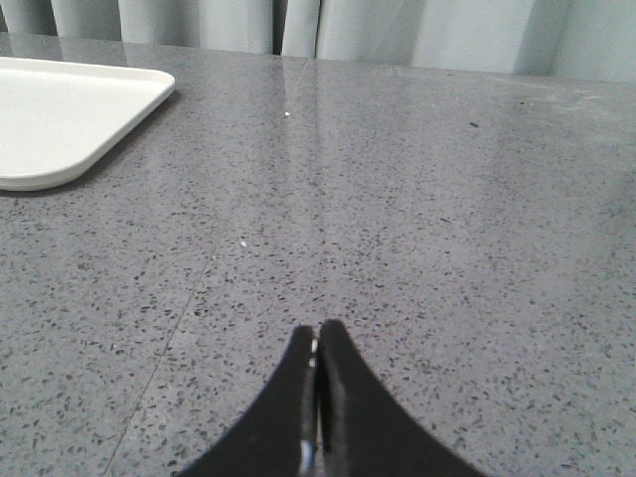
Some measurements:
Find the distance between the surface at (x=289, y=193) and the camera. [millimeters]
That's 299 mm.

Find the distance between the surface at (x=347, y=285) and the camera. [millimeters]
That's 227 mm.

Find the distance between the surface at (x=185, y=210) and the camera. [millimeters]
That's 275 mm.

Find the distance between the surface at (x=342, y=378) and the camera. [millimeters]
That's 86 mm.

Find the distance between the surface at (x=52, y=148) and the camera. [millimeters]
That's 328 mm.

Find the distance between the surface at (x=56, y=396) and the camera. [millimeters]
That's 168 mm.

